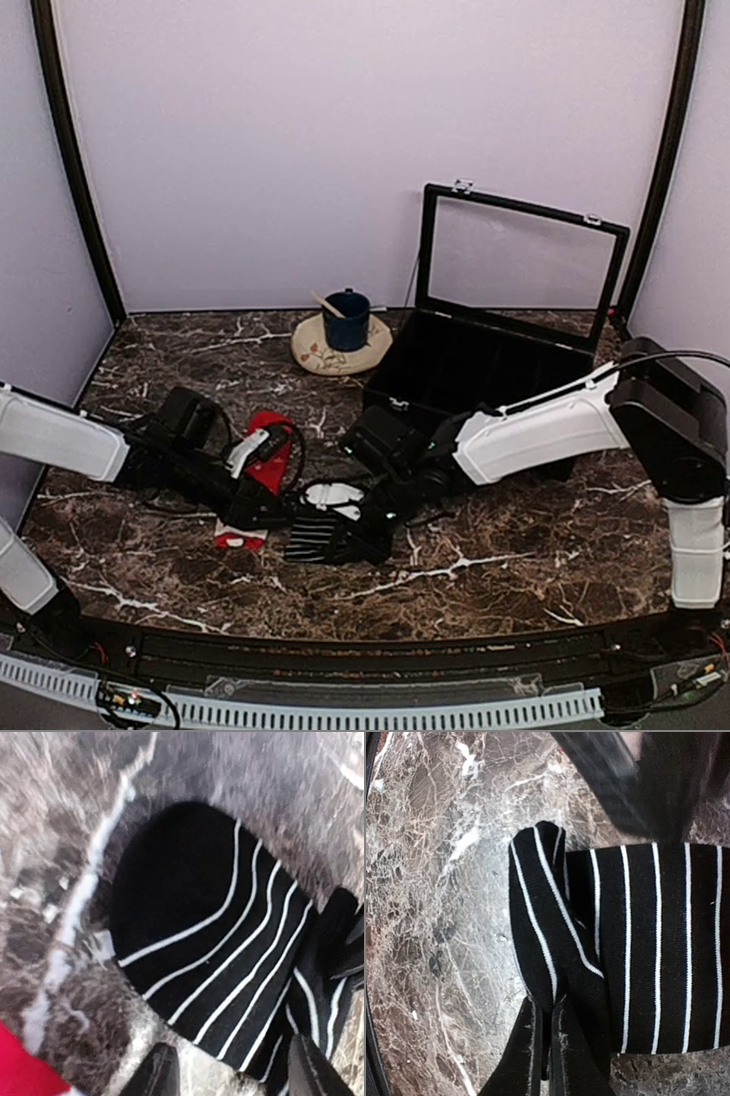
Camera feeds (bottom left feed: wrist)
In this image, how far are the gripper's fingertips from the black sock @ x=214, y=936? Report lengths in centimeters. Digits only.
4.7

